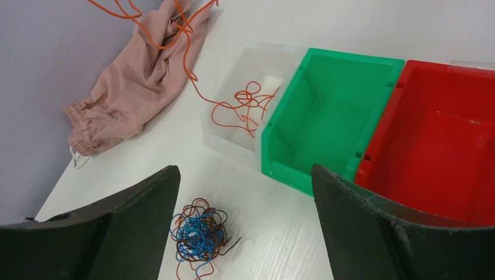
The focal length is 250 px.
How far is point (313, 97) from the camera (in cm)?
37.8
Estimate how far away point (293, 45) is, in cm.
46.7
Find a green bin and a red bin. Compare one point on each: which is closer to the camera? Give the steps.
Green bin: pixel (281, 134), depth ~ 33.8 cm
Red bin: pixel (444, 134), depth ~ 30.0 cm
Comparison: 30.0 < 33.8
Closer to the camera: red bin
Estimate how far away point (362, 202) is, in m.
0.09
